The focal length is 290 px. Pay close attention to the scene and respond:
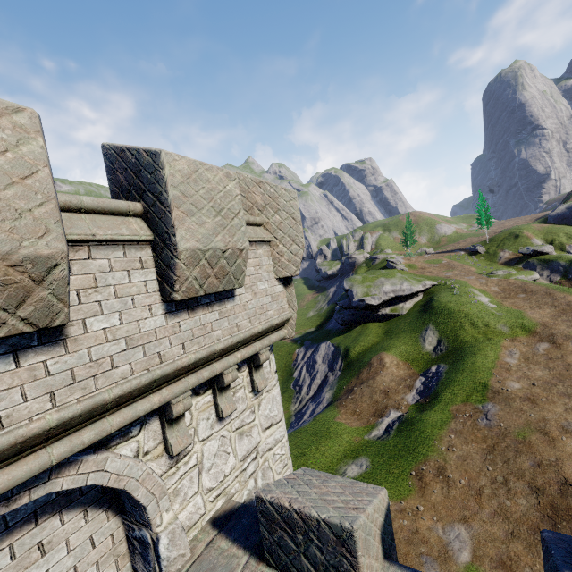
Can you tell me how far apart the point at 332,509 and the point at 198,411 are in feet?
7.93

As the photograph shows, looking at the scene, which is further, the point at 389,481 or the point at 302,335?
the point at 302,335

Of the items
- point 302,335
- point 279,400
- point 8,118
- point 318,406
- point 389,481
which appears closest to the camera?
point 8,118

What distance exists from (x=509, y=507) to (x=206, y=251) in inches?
858

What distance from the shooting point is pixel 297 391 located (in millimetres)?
43688

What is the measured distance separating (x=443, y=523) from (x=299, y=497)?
18.5 meters

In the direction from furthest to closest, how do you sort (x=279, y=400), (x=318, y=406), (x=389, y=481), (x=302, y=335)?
(x=302, y=335)
(x=318, y=406)
(x=389, y=481)
(x=279, y=400)

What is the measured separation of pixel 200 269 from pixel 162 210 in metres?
0.85

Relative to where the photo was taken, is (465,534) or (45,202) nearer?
(45,202)

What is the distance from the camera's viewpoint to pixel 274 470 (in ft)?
20.1

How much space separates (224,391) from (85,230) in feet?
10.8

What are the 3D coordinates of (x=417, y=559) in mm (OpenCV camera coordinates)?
(6658, 13791, 14445)

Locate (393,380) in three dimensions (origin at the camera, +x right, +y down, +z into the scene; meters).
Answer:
(11.70, 10.24, 31.06)

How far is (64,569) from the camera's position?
11.6ft

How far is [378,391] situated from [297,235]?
95.0 feet

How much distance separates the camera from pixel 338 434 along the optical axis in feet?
86.0

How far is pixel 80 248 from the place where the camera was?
2.97 m

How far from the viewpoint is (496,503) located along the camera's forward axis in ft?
52.6

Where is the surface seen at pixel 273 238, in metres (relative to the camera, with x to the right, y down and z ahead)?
(-0.25, -1.00, 5.97)

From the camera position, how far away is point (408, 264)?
55.9 meters

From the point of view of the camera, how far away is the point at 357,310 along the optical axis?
45938mm

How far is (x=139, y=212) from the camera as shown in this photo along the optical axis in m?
3.60

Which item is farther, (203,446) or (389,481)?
(389,481)
